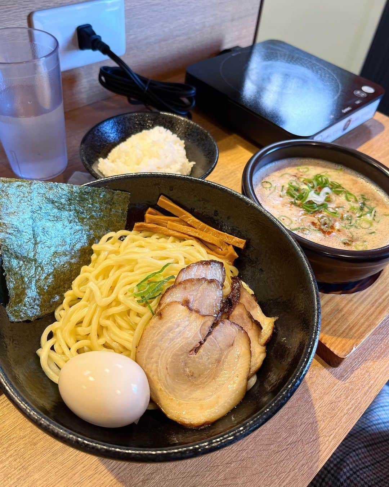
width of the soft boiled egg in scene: 4.3 cm
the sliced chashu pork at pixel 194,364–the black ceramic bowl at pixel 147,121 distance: 30.2 cm
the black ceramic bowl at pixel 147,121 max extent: 13.0 cm
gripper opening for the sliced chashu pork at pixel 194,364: 7.0 cm
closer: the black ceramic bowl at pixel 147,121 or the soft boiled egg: the soft boiled egg
